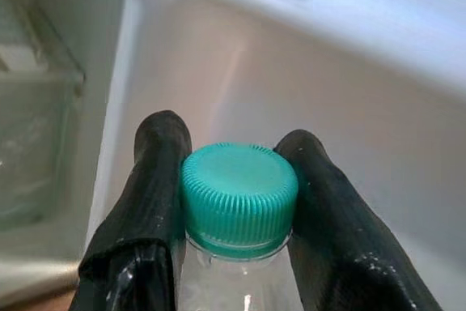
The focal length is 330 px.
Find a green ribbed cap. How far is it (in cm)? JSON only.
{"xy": [239, 186], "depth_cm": 7.4}
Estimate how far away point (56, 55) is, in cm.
32.7
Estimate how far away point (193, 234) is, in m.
0.077
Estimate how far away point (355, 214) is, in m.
0.064
